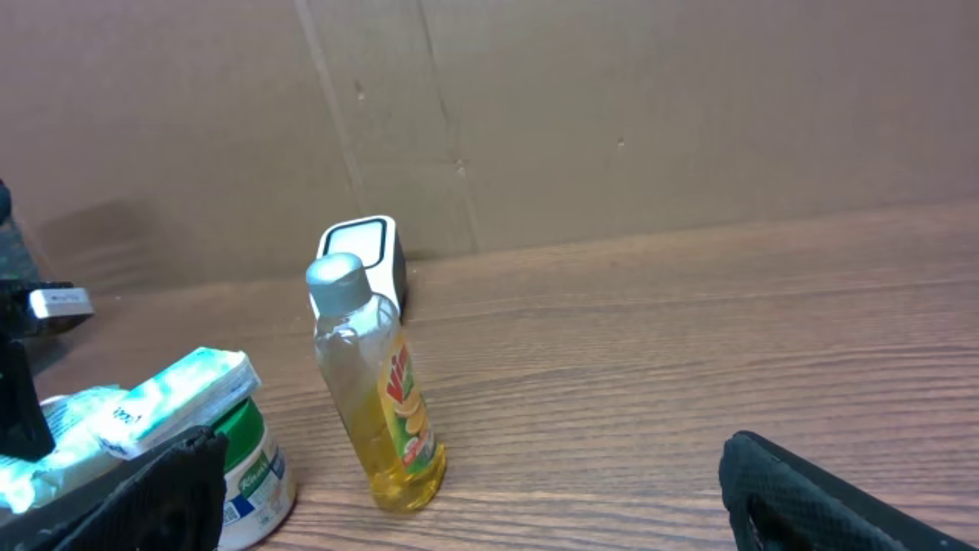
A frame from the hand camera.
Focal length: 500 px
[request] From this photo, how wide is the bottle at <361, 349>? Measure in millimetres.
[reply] 46 millimetres
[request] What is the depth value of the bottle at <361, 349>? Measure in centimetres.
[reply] 26.2 centimetres
